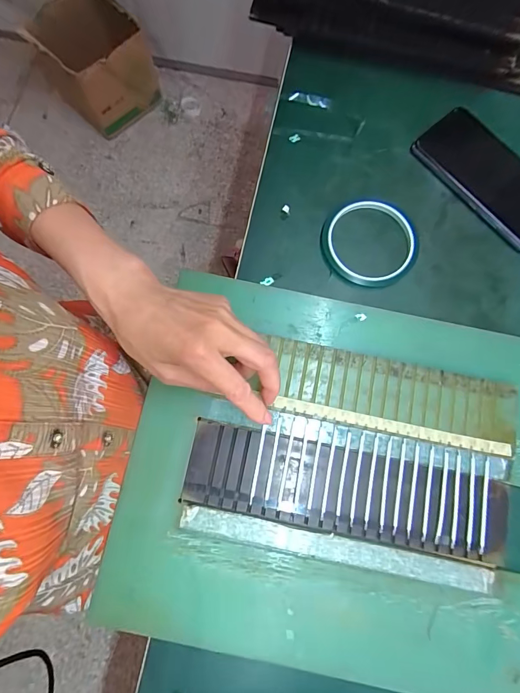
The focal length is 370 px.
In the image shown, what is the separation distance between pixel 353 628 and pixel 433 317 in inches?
10.49

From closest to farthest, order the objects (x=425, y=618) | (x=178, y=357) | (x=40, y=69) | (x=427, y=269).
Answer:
(x=178, y=357) → (x=425, y=618) → (x=427, y=269) → (x=40, y=69)

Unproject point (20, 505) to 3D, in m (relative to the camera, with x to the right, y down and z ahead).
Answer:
(-0.149, 0.099, 0.229)

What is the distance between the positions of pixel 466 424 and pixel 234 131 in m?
1.211

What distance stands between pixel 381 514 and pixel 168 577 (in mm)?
177

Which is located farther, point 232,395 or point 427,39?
point 427,39

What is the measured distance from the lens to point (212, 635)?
11.23 inches

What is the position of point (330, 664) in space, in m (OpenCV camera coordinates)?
(0.054, 0.243, 0.282)

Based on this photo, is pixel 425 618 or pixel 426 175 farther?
pixel 426 175

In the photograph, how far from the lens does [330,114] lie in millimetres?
377

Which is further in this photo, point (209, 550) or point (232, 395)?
point (209, 550)

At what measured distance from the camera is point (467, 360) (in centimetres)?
33.4

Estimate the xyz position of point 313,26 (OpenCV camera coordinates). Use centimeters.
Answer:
(5.3, -31.7, 36.5)

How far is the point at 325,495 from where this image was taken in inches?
12.10

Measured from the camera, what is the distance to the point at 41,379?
0.239 metres

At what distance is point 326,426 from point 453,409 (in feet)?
0.361

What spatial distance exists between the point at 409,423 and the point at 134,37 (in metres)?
1.168

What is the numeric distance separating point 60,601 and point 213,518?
21.3 centimetres

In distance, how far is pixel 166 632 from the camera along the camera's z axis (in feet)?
0.935

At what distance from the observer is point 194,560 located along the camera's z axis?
29.5cm

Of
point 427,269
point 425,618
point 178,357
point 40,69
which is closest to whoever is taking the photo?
point 178,357

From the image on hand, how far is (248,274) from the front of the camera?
34.4cm

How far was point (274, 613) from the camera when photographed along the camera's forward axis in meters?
0.290
